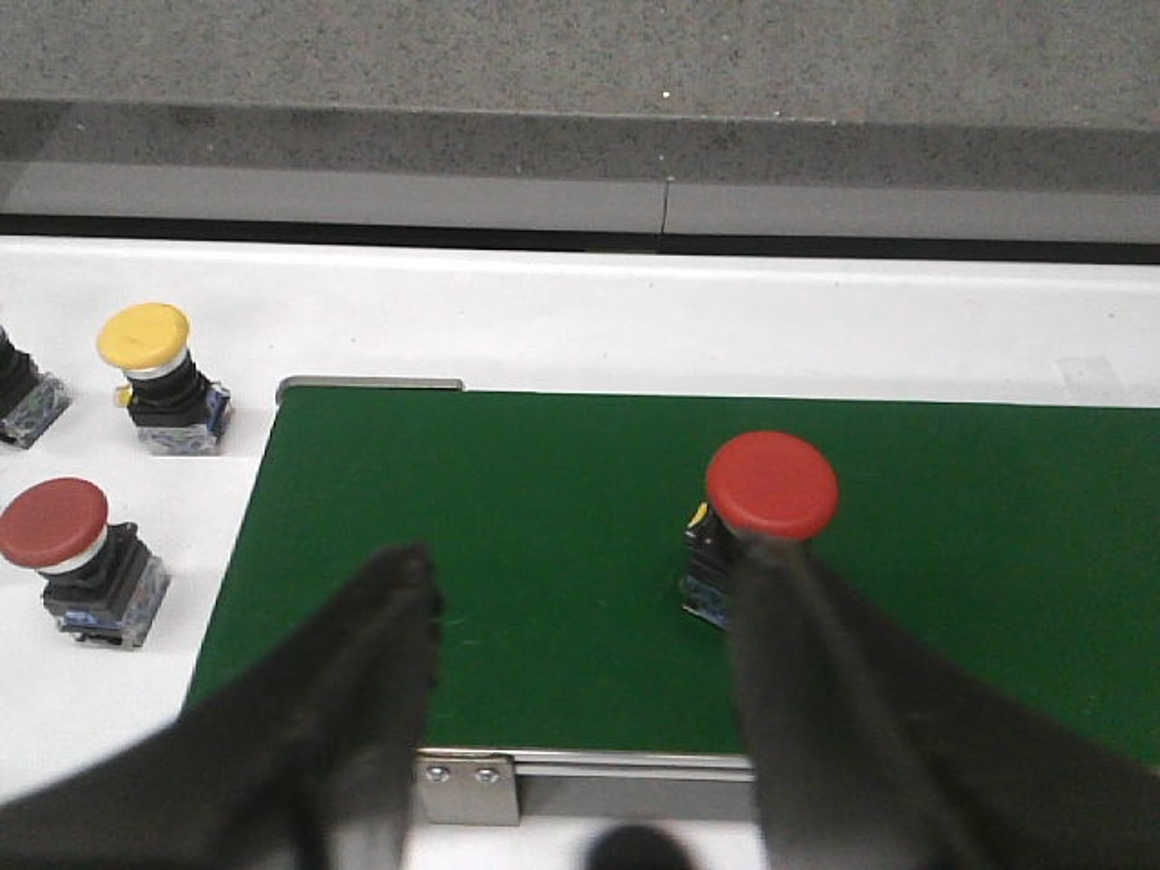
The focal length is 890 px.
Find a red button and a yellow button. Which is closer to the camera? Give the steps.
Red button: pixel (771, 481), depth: about 26.9 cm
Yellow button: pixel (142, 336), depth: about 38.9 cm
Depths: 26.9 < 38.9
Answer: red button
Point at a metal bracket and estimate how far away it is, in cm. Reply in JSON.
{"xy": [464, 789], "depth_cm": 30.2}
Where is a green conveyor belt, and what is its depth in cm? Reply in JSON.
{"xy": [997, 524], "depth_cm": 34.1}
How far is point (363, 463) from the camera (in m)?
0.357
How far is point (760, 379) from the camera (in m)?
0.474
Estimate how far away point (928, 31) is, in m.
0.519
